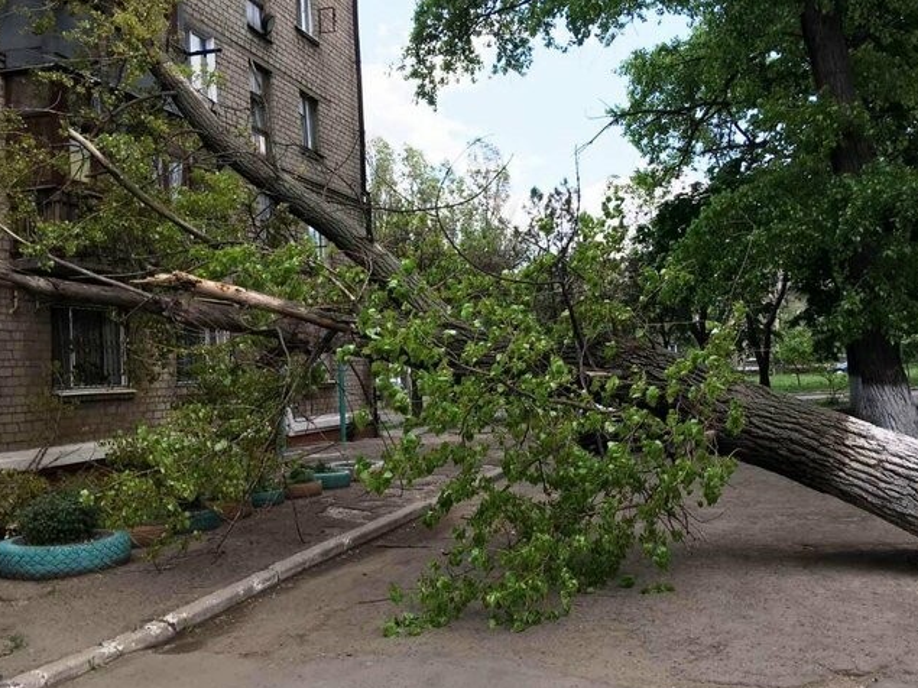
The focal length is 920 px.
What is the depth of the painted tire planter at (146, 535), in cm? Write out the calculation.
Endpoints: (131, 538), (167, 531)
Physical size ≈ 35.2 cm
Size in the image = √((167 - 131)² + (538 - 531)²) = 37 px
Distance from the camera = focal length × physical size / size in the image = 920 × 35.2 / 37 = 875.2 cm
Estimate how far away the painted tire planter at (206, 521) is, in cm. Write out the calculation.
Endpoints: (188, 524), (223, 518)
Physical size ≈ 36.2 cm
Size in the image = √((223 - 188)² + (524 - 518)²) = 36 px
Distance from the camera = focal length × physical size / size in the image = 920 × 36.2 / 36 = 925.1 cm
